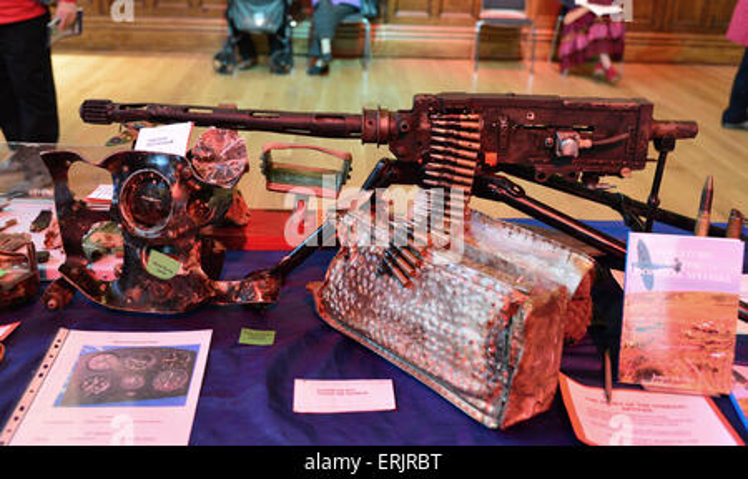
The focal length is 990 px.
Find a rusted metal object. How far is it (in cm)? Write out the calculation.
Location: (462, 315)
Endpoints: (310, 285), (562, 338)
Apparent span = sqrt((562 - 310)^2 + (338 - 285)^2) = 258 px
Physical span ≈ 35.8 cm
Depth = focal length * physical span / apparent span = 990 * 35.8 / 258 = 137.4 cm
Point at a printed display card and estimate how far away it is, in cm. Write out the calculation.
Location: (644, 418)
Endpoints: (565, 406), (737, 433)
Apparent span = sqrt((737 - 565)^2 + (433 - 406)^2) = 174 px
Physical span ≈ 24.2 cm
Depth = focal length * physical span / apparent span = 990 * 24.2 / 174 = 137.7 cm
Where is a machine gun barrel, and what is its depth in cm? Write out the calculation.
Location: (226, 117)
Endpoints: (80, 110), (359, 127)
Apparent span = sqrt((359 - 80)^2 + (127 - 110)^2) = 280 px
Physical span ≈ 43.2 cm
Depth = focal length * physical span / apparent span = 990 * 43.2 / 280 = 152.7 cm
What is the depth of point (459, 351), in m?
1.358
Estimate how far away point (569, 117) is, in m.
1.477
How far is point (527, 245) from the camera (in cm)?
144.2
